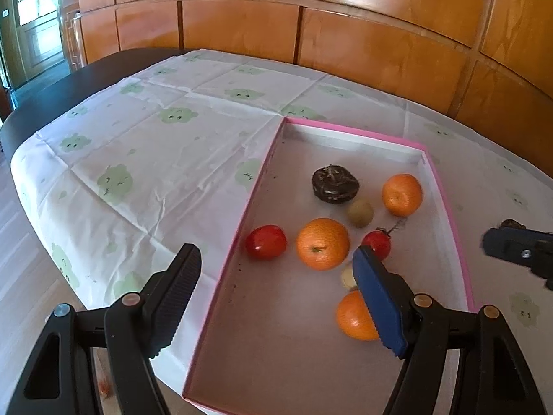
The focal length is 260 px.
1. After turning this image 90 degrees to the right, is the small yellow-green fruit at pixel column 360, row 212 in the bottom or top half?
bottom
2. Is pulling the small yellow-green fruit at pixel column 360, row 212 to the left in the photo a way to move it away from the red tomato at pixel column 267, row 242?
no
